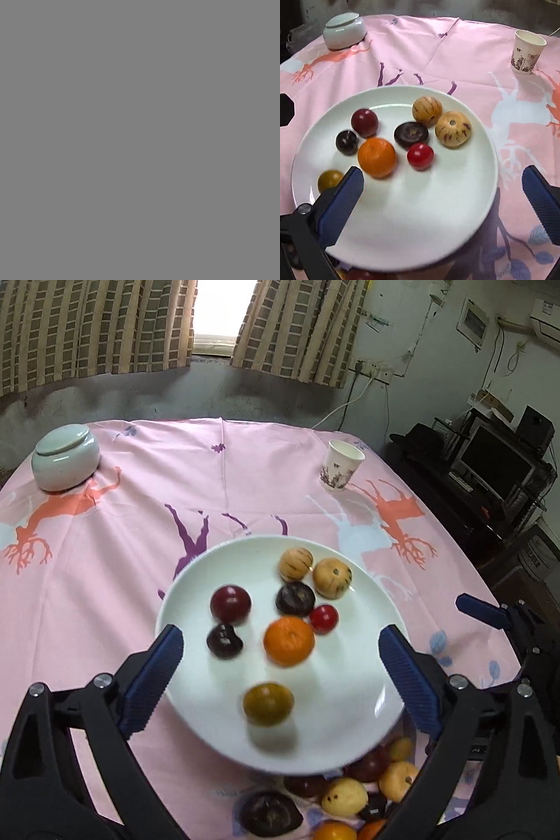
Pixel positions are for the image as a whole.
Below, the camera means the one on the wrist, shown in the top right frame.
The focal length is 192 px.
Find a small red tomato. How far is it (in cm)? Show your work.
Position in the image: (420, 156)
Opposite edges: (410, 146), (430, 166)
Size in pixels = √((430 - 410)² + (166 - 146)²) = 28 px
Actual size ≈ 3.2 cm
Depth = focal length · actual size / size in pixels = 192 · 3.2 / 28 = 21.9 cm
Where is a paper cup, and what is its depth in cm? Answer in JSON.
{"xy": [528, 56], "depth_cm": 35.2}
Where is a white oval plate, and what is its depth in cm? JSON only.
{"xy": [447, 221], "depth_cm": 17.6}
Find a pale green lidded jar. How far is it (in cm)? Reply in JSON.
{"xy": [344, 31], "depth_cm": 44.7}
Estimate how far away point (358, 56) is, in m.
0.435
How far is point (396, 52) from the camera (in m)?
0.446
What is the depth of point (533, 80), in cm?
36.5
